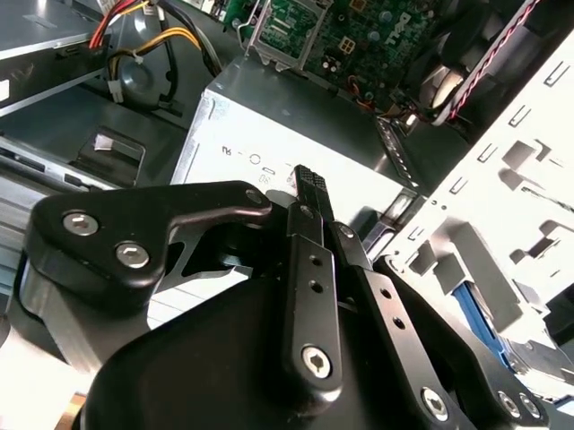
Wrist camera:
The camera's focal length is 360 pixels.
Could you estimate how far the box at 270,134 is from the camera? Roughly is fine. It's 20 cm away.
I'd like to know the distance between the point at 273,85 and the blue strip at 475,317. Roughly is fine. I'd say 31 cm.
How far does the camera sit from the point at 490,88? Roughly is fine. I'd estimate 18 cm.
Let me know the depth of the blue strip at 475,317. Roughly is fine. 37 cm from the camera.
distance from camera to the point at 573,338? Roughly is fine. Its depth is about 169 cm.
